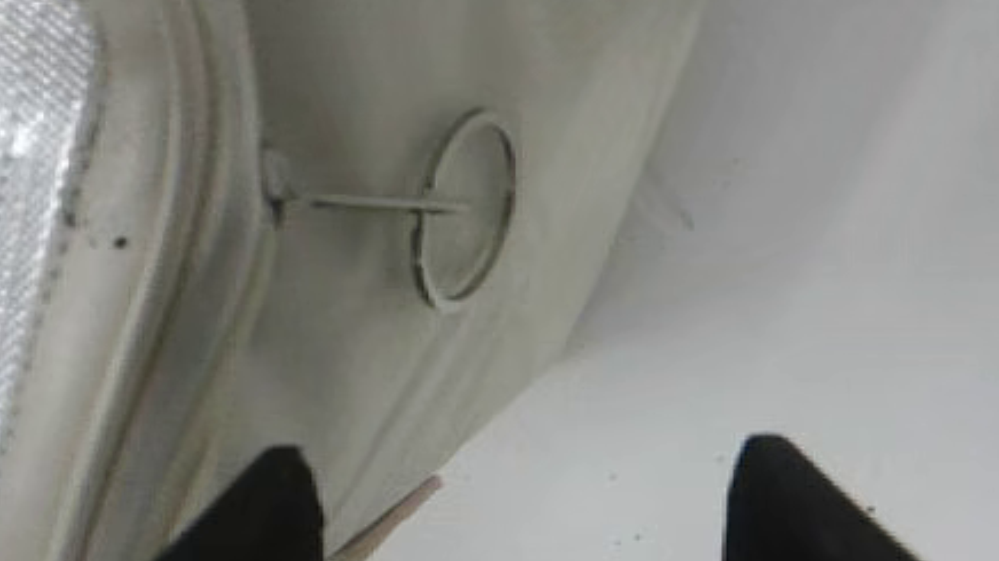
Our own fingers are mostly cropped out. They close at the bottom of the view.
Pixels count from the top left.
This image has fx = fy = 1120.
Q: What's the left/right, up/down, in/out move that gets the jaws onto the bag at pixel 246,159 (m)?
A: left: 0.028 meters, up: 0.039 meters and forward: 0.010 meters
